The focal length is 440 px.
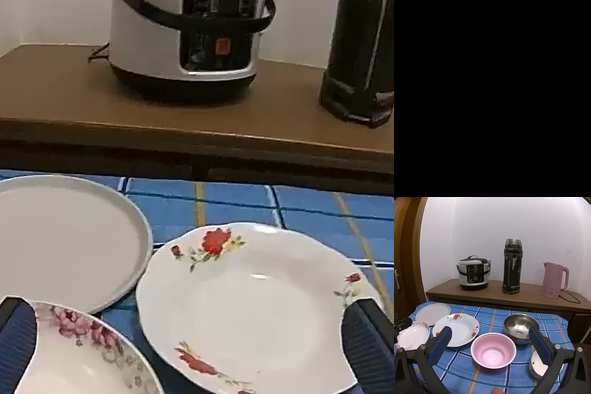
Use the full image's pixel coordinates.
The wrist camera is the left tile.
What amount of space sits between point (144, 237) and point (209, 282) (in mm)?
76

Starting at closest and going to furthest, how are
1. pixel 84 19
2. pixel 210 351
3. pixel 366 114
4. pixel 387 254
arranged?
pixel 210 351, pixel 387 254, pixel 366 114, pixel 84 19

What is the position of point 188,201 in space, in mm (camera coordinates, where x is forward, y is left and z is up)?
(444, 8, -4)

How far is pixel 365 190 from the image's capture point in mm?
524

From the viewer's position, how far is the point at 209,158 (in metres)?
0.510

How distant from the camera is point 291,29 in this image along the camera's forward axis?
805 millimetres

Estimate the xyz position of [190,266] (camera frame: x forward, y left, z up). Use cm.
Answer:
(33.6, 0.5, -5.5)

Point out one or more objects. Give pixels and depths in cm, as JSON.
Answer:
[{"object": "red-flowered plate", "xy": [253, 313], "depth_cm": 31.7}]

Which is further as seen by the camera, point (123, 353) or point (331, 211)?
point (331, 211)

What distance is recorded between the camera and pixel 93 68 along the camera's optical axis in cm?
66.7

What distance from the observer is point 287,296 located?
33.4 cm

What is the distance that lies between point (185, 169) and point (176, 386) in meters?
0.297

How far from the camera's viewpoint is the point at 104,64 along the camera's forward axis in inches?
27.50

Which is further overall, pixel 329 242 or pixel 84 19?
pixel 84 19

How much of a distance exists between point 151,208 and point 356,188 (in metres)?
0.264

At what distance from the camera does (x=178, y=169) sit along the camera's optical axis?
51.2cm

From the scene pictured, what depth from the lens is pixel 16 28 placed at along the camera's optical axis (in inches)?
30.04

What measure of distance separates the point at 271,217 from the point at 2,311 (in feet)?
1.168
